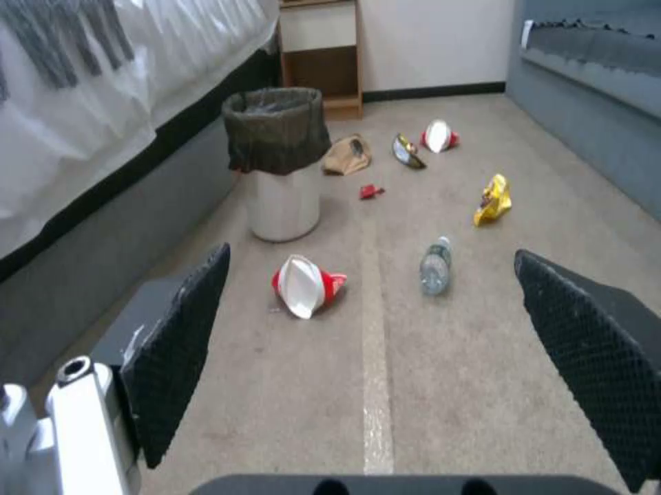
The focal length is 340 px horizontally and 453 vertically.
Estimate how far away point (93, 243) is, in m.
0.691
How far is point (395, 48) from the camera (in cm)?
188.6
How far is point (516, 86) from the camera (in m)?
1.722
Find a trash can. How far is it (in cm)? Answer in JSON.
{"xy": [276, 126], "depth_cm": 76.1}
